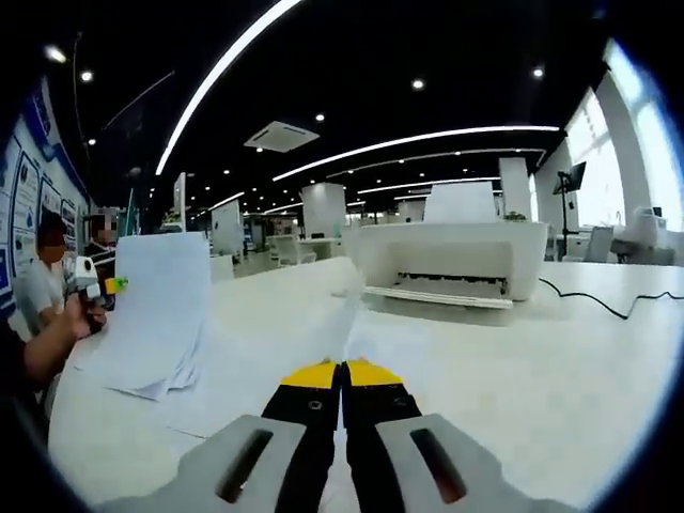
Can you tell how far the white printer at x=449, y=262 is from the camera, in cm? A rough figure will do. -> 41cm
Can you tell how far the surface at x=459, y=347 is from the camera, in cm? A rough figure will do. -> 23cm
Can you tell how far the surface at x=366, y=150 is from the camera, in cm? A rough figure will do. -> 424cm
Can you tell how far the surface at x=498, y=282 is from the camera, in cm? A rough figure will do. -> 37cm
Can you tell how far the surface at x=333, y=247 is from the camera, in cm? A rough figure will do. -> 389cm
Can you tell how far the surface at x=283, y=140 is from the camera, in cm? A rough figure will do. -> 321cm
